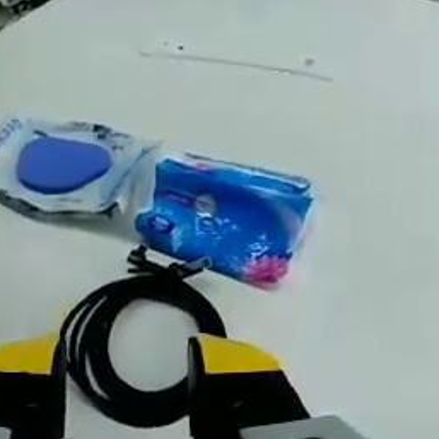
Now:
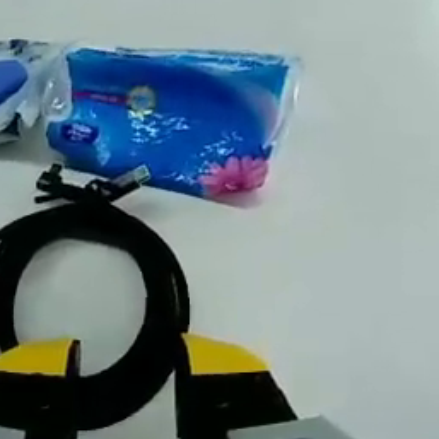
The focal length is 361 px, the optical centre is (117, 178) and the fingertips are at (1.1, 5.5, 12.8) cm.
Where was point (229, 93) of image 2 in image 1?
[269, 209]
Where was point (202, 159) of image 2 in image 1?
[246, 254]
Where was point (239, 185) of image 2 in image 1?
[269, 276]
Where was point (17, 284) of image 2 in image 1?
[110, 332]
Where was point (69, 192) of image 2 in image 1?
[152, 267]
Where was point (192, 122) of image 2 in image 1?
[241, 226]
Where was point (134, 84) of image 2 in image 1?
[201, 192]
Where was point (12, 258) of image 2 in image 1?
[107, 312]
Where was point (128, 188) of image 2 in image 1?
[196, 271]
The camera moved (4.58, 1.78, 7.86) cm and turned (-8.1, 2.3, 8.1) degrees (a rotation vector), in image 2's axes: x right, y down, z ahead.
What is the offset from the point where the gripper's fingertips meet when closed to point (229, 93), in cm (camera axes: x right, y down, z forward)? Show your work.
Match in image 1: (269, 209)
Lens distortion: too large to triangulate
Depth by eye ≈ 18.1 cm
Right of the camera ≈ 5.9 cm
Down from the camera ≈ -4.5 cm
Offset = (right, down, depth) - fingertips = (5.9, -4.5, 18.1) - (1.1, 5.5, 12.8) = (4.8, -10.0, 5.3) cm
Would closing now pinch that exact spot? no
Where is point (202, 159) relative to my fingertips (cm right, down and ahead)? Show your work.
Match in image 1: (246, 254)
Lens distortion: too large to triangulate
Depth by eye ≈ 18.1 cm
Right of the camera = (x - centre x) * depth / focal length = (202 - 117) * 18.1 / 361 = 4.3 cm
Down from the camera = (y - centre y) * depth / focal length = (159 - 178) * 18.1 / 361 = -1.0 cm
Offset = (right, down, depth) - fingertips = (4.3, -1.0, 18.1) - (1.1, 5.5, 12.8) = (3.2, -6.5, 5.3) cm
Would closing now pinch that exact spot? no
